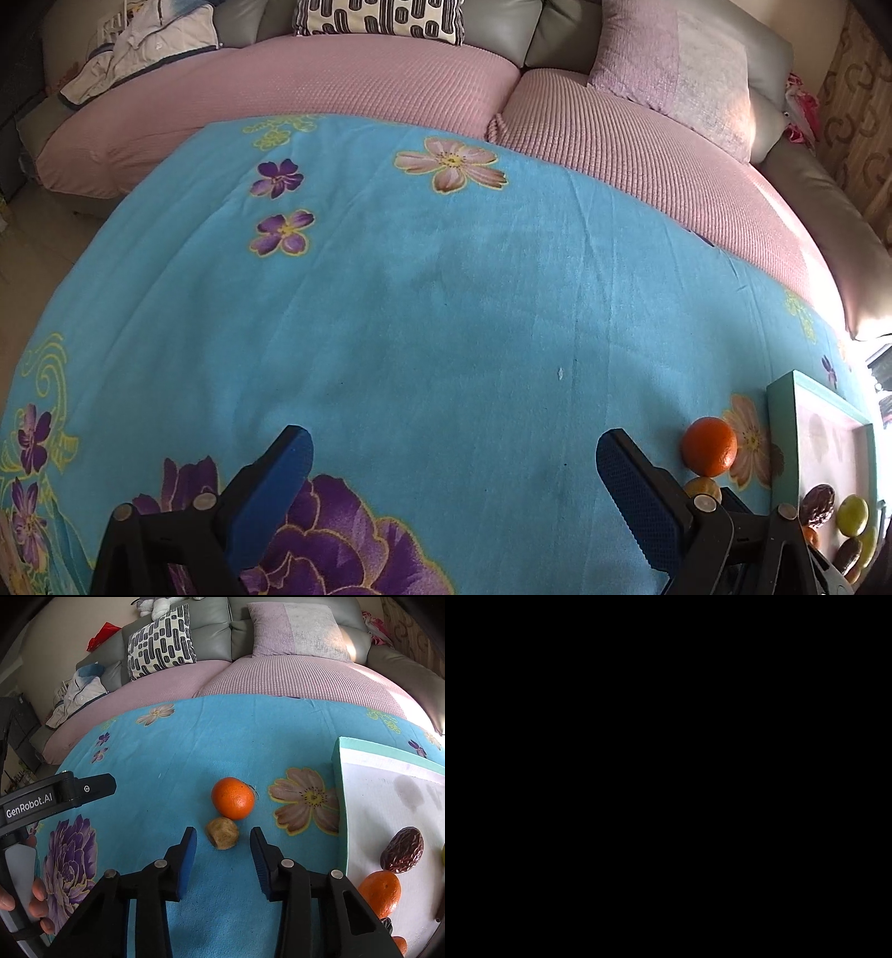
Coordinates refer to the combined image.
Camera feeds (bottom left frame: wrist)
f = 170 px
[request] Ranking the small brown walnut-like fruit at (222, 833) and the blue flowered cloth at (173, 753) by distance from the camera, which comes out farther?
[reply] It would be the blue flowered cloth.
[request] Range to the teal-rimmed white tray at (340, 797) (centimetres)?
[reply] 10.8 centimetres from the camera.
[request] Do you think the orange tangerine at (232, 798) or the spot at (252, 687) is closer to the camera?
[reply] It's the orange tangerine at (232, 798).
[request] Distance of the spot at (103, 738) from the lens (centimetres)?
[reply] It's about 30.3 centimetres away.
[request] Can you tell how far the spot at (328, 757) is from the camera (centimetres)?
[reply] Maybe 15.8 centimetres.
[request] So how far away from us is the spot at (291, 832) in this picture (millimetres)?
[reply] It's 124 millimetres away.
